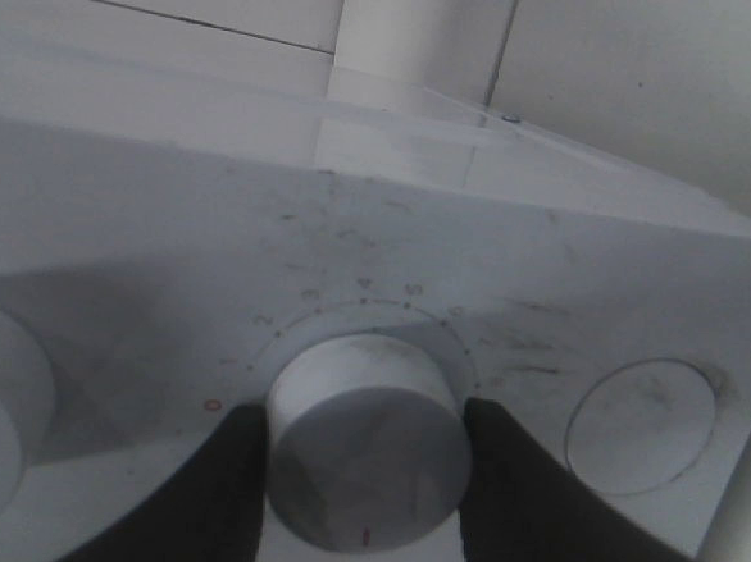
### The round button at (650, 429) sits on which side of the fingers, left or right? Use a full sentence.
The round button at (650, 429) is positioned to the gripper's right.

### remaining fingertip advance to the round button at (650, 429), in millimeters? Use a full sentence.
Only counting the approach direction, the round button at (650, 429) is forward of the fingertip plane by 17 millimeters.

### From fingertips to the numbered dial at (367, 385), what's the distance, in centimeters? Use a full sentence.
The gap from the gripper tips to the numbered dial at (367, 385) is around 2.2 centimeters.

